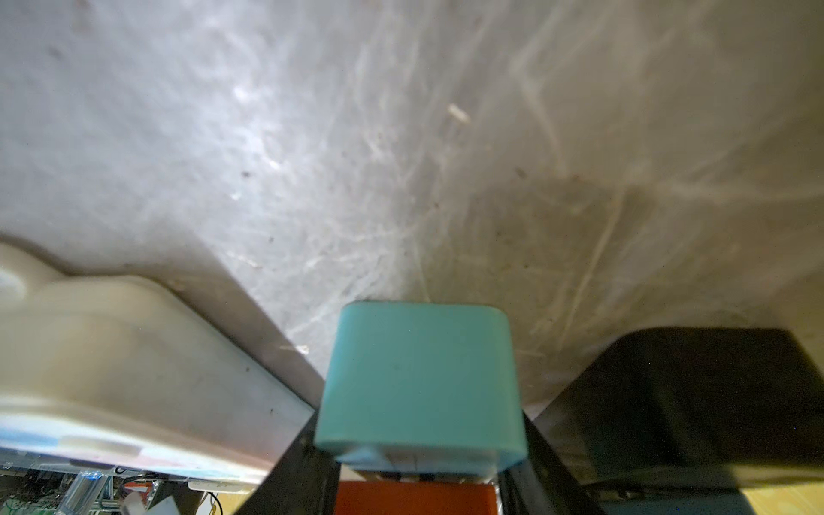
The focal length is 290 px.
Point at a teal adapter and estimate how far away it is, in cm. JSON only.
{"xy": [419, 370], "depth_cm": 6.6}
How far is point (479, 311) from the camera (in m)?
0.071
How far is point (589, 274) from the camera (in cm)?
6.1
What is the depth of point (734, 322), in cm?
7.2
